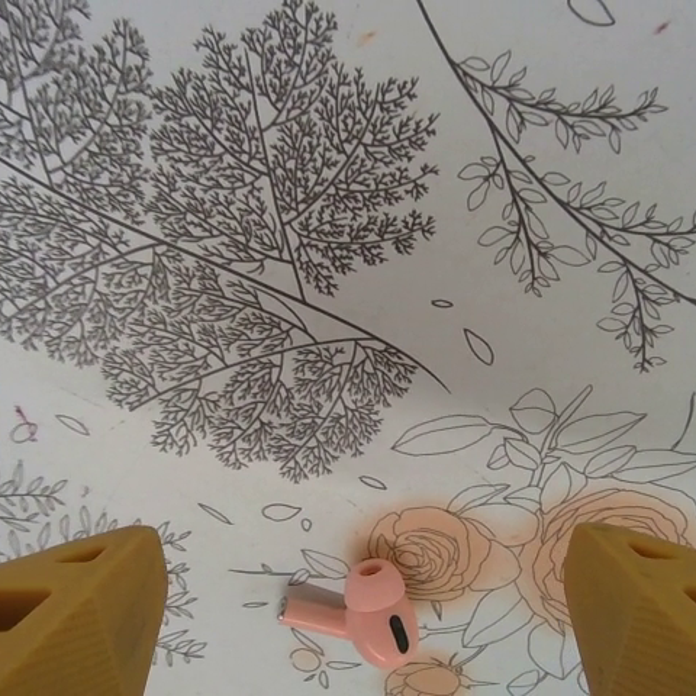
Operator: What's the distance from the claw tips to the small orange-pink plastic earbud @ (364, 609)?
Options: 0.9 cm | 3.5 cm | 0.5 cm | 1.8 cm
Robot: 3.5 cm
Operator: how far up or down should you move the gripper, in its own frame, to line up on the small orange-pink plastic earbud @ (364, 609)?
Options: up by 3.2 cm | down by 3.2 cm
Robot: down by 3.2 cm
